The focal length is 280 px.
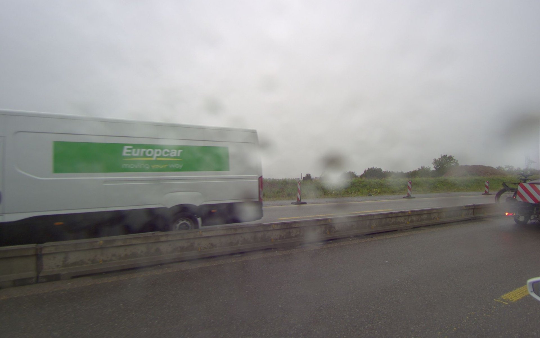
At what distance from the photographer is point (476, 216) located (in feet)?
25.8

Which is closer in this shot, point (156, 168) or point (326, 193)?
point (156, 168)

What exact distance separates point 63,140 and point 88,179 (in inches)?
30.8

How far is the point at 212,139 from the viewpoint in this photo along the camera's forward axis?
6.40 m

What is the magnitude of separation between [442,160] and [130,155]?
332 inches

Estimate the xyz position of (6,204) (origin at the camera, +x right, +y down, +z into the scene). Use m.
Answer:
(-4.36, 0.53, 4.54)

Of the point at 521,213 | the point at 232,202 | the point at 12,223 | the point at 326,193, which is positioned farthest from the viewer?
the point at 326,193

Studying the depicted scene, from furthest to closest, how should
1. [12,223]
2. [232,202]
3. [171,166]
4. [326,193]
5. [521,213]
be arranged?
[326,193]
[521,213]
[232,202]
[171,166]
[12,223]

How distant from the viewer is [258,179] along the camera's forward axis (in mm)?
6868

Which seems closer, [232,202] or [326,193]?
[232,202]

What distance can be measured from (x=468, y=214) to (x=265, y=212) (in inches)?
233

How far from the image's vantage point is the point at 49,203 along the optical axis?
482 cm

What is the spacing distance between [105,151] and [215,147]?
7.26 feet

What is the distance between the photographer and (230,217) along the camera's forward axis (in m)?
6.54

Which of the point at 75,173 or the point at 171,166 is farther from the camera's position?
the point at 171,166

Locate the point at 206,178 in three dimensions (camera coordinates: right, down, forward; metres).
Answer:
(-1.47, 0.16, 6.24)

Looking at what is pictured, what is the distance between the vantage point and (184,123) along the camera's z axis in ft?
20.2

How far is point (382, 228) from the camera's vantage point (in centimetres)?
739

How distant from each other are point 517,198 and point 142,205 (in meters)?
9.31

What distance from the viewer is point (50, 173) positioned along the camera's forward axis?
4834 mm

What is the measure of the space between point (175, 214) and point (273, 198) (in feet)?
8.03

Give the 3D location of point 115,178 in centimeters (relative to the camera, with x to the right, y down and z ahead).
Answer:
(-302, 14, 534)

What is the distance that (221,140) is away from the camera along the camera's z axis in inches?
255
